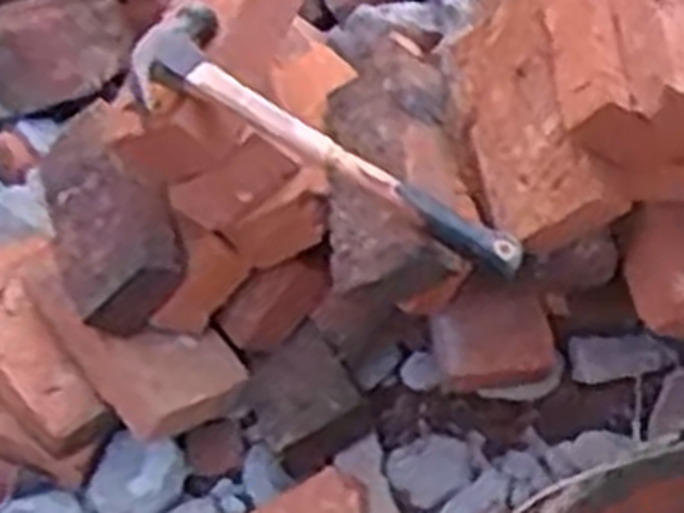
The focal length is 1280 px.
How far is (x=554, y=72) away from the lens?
2.558 ft

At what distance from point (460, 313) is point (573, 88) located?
200 mm

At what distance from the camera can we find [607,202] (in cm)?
78.0

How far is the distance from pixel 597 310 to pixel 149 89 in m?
0.355

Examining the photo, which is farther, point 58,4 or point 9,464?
point 58,4

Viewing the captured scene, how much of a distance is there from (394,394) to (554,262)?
0.187m

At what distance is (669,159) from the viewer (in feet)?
2.492

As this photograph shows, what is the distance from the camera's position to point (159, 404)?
88.3 centimetres

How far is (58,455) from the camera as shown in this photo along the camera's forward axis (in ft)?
3.064

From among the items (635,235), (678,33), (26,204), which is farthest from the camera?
(26,204)

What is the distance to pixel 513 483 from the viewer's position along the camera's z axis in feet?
2.994

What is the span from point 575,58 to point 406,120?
12.5 centimetres

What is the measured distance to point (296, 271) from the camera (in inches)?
35.60

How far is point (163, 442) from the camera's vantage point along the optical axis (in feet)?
3.107

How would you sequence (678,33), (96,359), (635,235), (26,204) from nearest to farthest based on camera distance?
(678,33) < (635,235) < (96,359) < (26,204)

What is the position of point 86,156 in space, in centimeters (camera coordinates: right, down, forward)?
(-17.1, -6.7, 91.1)

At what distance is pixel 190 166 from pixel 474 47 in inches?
7.82

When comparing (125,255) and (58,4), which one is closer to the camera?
(125,255)

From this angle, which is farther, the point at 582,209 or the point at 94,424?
the point at 94,424

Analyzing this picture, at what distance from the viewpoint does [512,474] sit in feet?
3.009

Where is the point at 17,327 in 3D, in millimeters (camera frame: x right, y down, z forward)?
(-225, 51, 945)

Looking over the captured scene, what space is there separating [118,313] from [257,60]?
0.190 meters

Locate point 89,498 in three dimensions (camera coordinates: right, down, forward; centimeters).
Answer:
(-17.9, 17.5, 95.2)
